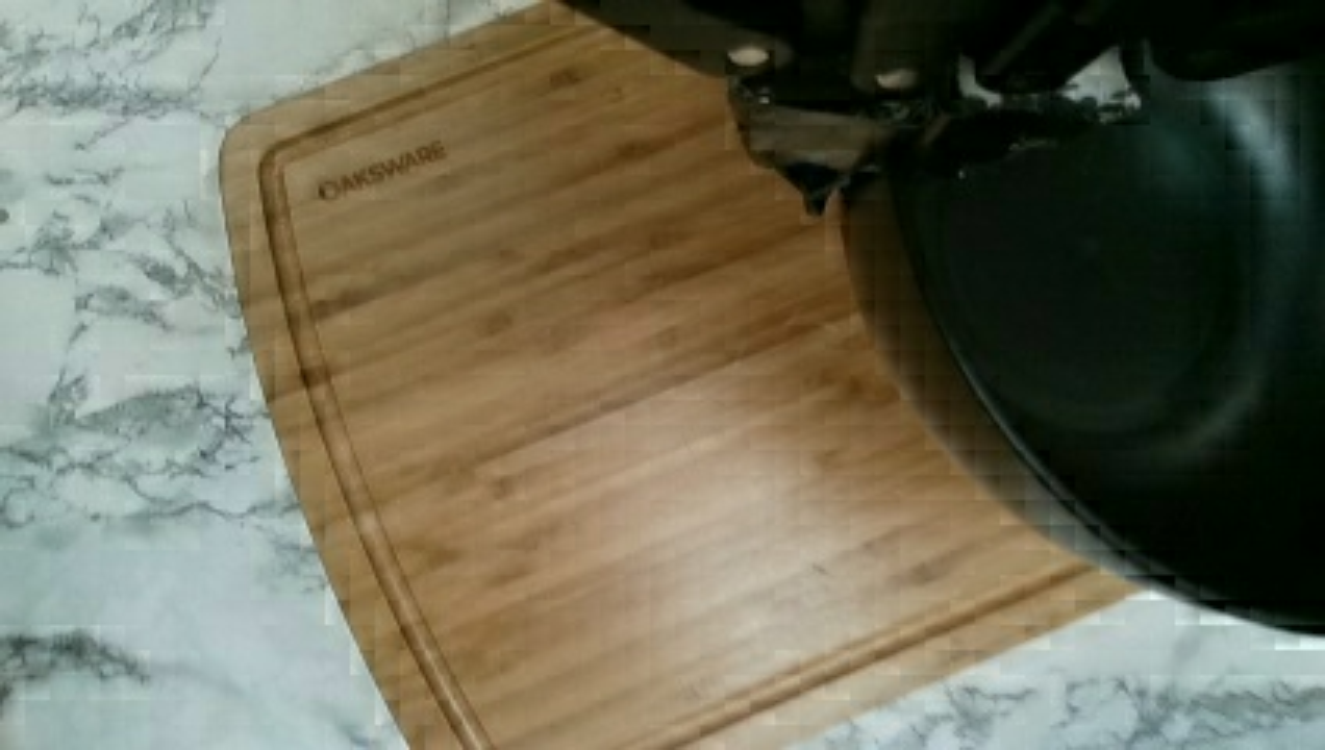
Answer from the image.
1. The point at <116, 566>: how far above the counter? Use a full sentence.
Measured up from the counter, the point at <116, 566> is at 0.0 cm.
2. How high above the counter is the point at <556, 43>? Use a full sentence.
The point at <556, 43> is 2.0 cm above the counter.
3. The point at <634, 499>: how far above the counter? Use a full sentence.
Relative to the counter, the height of the point at <634, 499> is 1.9 cm.
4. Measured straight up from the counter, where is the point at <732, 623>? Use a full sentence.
The point at <732, 623> is 1.9 cm above the counter.
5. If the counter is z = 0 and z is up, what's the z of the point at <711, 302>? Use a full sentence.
The point at <711, 302> is 1.9 cm above the counter.
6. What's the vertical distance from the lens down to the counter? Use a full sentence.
The camera is 37.9 cm above the counter.
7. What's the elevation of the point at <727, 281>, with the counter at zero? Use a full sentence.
Measured up from the counter, the point at <727, 281> is at 1.9 cm.
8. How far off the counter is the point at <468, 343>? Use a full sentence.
Relative to the counter, the height of the point at <468, 343> is 1.9 cm.
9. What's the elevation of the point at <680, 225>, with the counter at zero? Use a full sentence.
Relative to the counter, the height of the point at <680, 225> is 1.9 cm.
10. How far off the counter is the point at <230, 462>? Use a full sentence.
The point at <230, 462> is 0.0 cm above the counter.
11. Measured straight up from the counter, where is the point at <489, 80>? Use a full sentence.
Measured up from the counter, the point at <489, 80> is at 1.9 cm.
